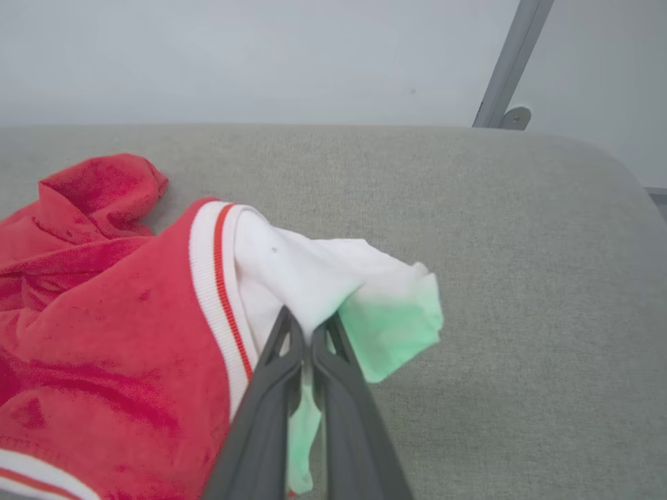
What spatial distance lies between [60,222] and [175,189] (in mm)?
104

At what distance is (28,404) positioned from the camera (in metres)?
0.157

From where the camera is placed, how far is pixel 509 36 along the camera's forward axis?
17.84 inches

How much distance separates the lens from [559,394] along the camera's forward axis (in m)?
0.238

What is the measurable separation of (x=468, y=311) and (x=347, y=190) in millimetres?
144

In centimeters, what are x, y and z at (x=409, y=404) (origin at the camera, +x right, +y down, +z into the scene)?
(4.8, 9.9, 22.6)

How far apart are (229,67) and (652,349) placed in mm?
532

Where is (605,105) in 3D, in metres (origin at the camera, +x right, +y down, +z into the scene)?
(0.446, -0.238, 0.596)

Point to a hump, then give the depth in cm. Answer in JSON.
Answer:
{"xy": [104, 187], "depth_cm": 27.3}

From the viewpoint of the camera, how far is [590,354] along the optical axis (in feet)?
0.838

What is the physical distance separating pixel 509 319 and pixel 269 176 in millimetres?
233

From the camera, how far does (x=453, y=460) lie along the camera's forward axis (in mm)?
213

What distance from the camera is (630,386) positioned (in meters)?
0.246

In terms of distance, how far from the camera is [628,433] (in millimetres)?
230

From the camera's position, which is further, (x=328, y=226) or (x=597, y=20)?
(x=597, y=20)

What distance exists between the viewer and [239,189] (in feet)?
1.039

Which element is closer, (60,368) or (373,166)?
(60,368)

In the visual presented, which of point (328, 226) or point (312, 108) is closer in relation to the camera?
point (328, 226)
